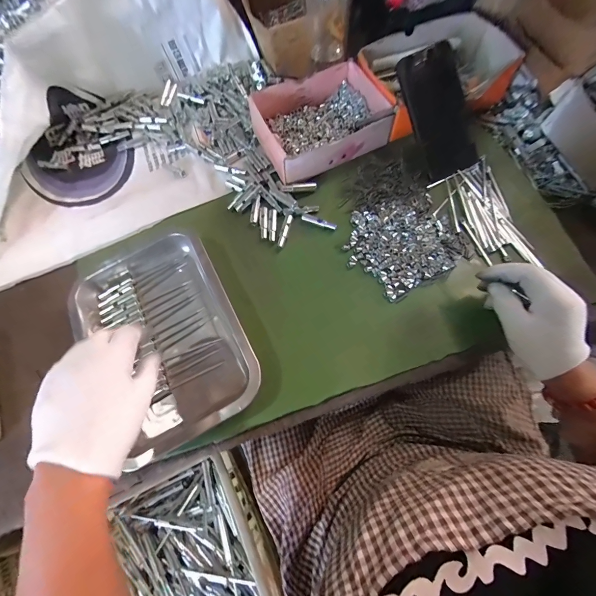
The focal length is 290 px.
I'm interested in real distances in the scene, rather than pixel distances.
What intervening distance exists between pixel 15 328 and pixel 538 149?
2.574 feet

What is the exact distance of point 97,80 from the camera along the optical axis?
484mm

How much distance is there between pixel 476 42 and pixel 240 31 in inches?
15.37

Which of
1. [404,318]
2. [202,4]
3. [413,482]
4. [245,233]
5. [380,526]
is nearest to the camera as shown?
[380,526]

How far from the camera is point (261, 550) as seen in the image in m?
0.57

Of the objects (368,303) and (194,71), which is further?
(194,71)

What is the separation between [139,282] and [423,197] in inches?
16.32

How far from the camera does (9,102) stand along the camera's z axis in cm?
38.5

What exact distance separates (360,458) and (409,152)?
1.532ft

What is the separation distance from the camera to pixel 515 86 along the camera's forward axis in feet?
1.46

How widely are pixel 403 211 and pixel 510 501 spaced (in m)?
0.33

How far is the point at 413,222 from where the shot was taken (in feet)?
1.27

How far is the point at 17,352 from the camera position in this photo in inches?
15.68

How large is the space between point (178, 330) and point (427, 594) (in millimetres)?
344

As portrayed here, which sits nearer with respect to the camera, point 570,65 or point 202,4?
point 570,65

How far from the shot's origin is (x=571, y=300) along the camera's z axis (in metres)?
0.28

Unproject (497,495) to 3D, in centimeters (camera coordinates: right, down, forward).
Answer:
(14.4, 14.2, 20.7)

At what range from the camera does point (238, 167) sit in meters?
0.45

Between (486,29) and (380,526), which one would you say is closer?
(380,526)

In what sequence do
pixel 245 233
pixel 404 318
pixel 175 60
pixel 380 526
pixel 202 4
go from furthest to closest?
pixel 175 60, pixel 202 4, pixel 245 233, pixel 404 318, pixel 380 526

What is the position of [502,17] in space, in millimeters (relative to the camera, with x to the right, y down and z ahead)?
(327, -448, 459)

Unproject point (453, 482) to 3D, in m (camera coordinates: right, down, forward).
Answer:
(0.123, 0.147, 0.228)

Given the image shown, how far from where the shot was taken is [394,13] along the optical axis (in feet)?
1.44
